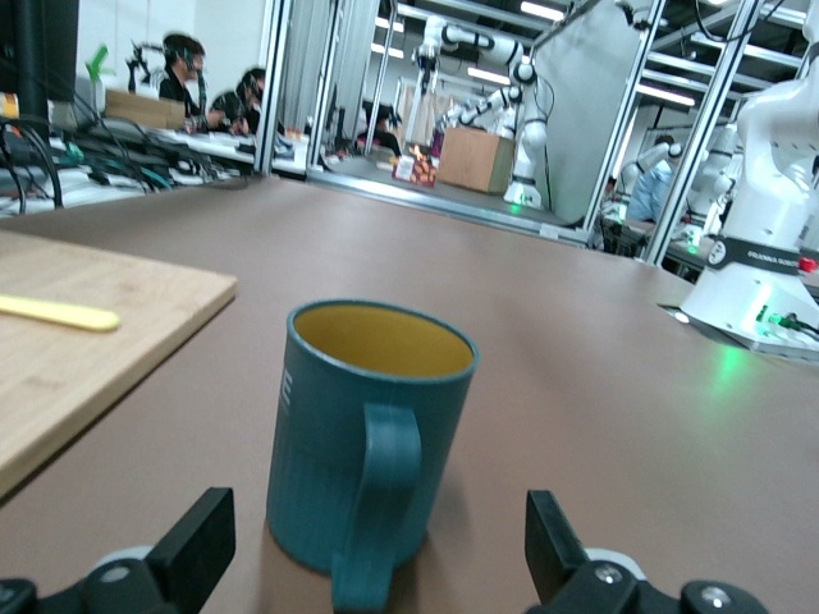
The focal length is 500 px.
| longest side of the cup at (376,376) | 11.6 cm. |
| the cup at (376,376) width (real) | 7.0 cm. |
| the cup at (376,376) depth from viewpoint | 16.8 cm. |
